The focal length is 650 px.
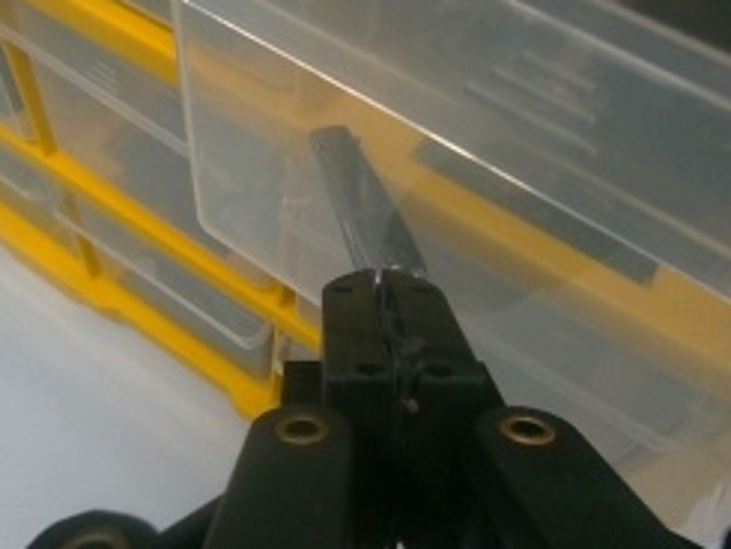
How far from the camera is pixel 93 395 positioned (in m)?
0.331

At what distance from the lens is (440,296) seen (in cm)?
11.5

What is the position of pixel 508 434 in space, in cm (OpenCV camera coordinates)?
(1.6, 1.8, 7.5)

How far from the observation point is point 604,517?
2.44 inches

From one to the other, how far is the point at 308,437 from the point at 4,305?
1.115 ft

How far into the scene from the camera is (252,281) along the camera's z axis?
0.241m

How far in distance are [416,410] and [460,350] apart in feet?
0.041

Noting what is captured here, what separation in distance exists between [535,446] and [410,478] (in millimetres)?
18

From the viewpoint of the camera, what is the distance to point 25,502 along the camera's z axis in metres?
0.297

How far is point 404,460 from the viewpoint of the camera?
8.4cm

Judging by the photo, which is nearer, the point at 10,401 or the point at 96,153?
the point at 96,153

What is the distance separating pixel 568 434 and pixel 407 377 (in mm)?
21

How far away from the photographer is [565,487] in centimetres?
6.6

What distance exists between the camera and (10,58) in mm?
220

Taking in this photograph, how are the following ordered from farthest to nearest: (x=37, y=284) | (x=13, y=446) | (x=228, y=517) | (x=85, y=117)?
(x=37, y=284) > (x=13, y=446) > (x=85, y=117) > (x=228, y=517)

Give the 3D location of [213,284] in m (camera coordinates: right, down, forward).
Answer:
(-0.060, 0.004, 0.252)

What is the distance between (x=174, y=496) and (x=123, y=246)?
13.0 cm

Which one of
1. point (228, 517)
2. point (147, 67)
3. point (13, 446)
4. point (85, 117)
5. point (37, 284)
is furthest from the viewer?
point (37, 284)

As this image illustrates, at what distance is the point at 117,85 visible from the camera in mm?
183

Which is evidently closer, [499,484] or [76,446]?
[499,484]

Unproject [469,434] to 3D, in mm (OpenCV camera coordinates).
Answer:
(12, 19, 76)

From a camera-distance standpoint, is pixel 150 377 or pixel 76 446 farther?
pixel 150 377

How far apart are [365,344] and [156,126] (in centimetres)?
12.0
